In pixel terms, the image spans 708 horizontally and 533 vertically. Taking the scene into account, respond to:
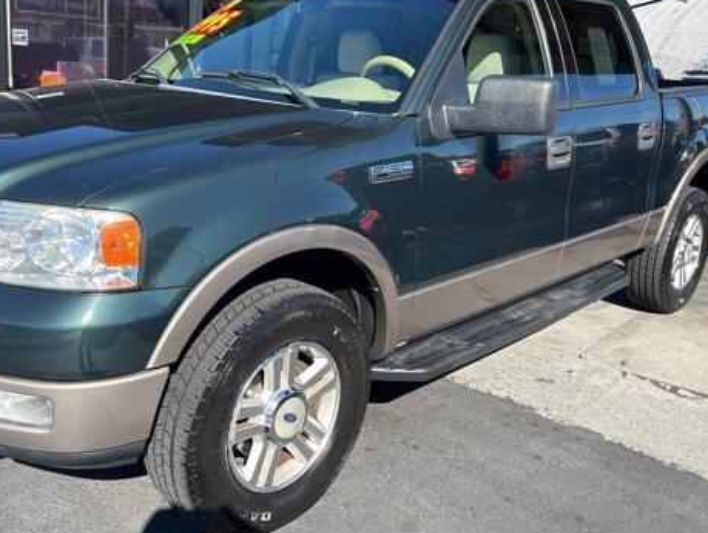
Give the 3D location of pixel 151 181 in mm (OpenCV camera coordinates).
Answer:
(-604, -253, 2353)

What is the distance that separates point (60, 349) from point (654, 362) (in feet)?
11.9

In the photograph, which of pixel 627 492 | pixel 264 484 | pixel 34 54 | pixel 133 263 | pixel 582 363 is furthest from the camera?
pixel 34 54

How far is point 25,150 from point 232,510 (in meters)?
1.35

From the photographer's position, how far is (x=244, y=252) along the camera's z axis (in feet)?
8.17

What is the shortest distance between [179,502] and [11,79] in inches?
403

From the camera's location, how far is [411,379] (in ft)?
10.6

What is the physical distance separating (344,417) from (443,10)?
1.77 m

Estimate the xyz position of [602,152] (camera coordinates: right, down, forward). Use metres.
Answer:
(1.28, -0.59, 4.21)

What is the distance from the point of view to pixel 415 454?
11.4ft

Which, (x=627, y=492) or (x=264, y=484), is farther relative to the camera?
(x=627, y=492)

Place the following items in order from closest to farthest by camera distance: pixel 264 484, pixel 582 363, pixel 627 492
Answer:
pixel 264 484, pixel 627 492, pixel 582 363

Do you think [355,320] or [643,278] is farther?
[643,278]

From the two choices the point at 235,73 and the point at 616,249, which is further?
the point at 616,249

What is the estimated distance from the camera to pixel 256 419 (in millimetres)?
2726

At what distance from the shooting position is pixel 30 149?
2.51 meters

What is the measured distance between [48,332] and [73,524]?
987mm

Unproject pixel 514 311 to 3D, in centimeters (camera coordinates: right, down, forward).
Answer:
(79, 22, 400)

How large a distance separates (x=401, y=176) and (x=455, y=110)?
400 mm

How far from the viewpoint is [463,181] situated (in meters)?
3.30

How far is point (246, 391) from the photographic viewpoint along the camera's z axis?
2653mm

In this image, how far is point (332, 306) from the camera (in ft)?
9.26

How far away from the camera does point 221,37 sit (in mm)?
3870
